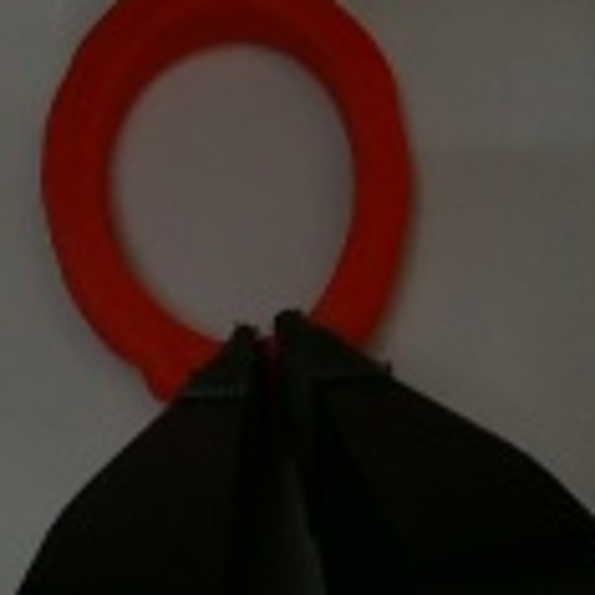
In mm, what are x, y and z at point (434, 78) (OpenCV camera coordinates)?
(27, -32, 157)

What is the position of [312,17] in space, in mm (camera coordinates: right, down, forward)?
(3, -41, 154)

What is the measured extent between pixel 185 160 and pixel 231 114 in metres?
0.012

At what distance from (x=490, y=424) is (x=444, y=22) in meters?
0.064

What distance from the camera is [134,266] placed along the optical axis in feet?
0.480

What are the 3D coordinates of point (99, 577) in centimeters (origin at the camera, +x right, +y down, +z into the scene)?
(-1.9, 2.0, 7.7)

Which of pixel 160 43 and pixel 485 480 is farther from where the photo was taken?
pixel 160 43

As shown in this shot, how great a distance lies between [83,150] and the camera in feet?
0.479

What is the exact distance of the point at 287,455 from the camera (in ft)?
0.435

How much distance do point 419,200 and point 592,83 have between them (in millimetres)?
39

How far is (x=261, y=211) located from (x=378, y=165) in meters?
0.023

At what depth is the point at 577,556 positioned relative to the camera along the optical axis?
0.077m

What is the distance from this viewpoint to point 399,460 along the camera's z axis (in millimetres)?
97

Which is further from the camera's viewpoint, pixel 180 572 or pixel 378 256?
pixel 378 256

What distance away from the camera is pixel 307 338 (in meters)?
0.135

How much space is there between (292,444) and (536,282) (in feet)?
0.159

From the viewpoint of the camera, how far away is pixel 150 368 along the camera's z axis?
0.438 feet

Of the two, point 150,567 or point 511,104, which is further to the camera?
point 511,104

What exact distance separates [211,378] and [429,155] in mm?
56

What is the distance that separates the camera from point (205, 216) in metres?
0.149

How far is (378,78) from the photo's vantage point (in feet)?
0.491
